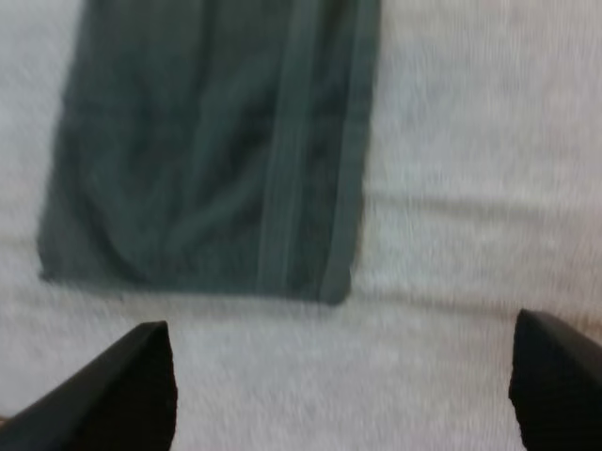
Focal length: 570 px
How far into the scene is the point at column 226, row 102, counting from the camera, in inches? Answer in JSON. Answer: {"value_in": 18.7}
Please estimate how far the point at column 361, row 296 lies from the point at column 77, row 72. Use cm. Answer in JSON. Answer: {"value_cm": 32.2}
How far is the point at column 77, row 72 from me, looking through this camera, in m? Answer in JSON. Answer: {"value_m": 0.511}
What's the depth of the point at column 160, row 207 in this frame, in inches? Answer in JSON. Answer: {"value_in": 18.6}
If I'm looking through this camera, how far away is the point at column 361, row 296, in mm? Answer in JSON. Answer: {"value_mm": 411}
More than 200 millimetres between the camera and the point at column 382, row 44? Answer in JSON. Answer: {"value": true}
